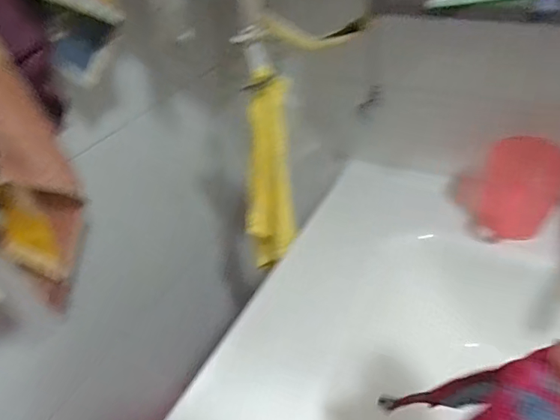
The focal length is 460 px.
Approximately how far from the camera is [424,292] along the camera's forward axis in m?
0.545

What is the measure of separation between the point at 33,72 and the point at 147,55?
0.614ft

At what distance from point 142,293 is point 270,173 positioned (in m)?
0.307

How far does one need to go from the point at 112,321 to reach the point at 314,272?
1.076 feet

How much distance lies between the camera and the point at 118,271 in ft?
2.159

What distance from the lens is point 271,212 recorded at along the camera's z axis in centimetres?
59.5

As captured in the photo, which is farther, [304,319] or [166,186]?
[166,186]

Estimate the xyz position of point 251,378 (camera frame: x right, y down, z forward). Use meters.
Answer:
(-0.028, 0.168, 0.456)

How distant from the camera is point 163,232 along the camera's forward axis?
0.720 m

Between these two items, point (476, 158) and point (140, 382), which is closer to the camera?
point (476, 158)

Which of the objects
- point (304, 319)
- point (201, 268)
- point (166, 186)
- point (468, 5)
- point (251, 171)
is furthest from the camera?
point (201, 268)

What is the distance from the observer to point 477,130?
0.595 m

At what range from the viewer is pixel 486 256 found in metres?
0.558

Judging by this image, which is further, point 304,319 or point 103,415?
point 103,415

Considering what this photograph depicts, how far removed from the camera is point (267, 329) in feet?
1.617

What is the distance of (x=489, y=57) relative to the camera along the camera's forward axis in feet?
1.831

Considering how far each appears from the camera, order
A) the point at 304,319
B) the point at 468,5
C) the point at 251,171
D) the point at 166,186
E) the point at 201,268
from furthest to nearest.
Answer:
the point at 201,268 → the point at 166,186 → the point at 251,171 → the point at 304,319 → the point at 468,5

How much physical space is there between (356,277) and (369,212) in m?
0.097

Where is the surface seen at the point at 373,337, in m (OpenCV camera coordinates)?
(0.105, 0.143, 0.513)

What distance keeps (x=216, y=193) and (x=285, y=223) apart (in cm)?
22.5

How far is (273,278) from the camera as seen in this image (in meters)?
0.531

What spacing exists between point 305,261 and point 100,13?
34.0 cm

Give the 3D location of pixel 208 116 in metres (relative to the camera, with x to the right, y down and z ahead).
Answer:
(-0.112, -0.146, 0.713)
